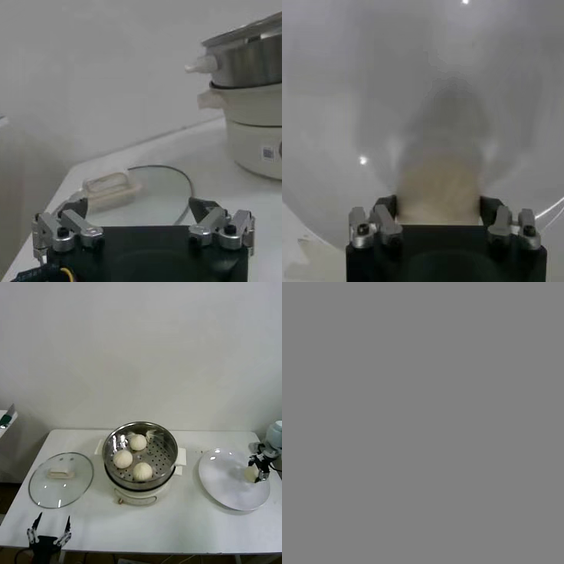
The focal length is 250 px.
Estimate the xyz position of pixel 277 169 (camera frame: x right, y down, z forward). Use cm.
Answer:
(19.0, 4.0, 36.2)

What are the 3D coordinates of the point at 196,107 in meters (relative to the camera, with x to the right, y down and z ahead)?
(0.158, -0.096, 0.737)

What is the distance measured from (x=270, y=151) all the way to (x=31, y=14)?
66.9 centimetres

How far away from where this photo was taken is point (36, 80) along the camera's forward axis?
717 mm

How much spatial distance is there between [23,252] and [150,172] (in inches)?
11.31

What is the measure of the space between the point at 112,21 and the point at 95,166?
0.393 m

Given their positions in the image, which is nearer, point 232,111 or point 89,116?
point 232,111

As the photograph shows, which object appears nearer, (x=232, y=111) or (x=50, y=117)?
(x=232, y=111)

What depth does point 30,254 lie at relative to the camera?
1.331ft

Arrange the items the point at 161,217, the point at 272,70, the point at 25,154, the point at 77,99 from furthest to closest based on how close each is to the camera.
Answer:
1. the point at 25,154
2. the point at 77,99
3. the point at 161,217
4. the point at 272,70

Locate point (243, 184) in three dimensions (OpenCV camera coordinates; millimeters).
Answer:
(161, 68, 403)

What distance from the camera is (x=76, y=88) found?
724mm

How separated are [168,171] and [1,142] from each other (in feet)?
1.850

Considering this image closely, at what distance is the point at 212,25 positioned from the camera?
0.671 m

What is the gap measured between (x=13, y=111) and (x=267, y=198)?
27.90 inches

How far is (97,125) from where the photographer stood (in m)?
0.756

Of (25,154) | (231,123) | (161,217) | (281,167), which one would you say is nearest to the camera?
(281,167)

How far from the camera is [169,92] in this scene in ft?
2.379

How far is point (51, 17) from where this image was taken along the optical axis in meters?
0.666

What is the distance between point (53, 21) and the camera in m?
0.669

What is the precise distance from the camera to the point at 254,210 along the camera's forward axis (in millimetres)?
343

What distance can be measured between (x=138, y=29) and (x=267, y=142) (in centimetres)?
47.2

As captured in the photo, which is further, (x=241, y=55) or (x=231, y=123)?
(x=231, y=123)
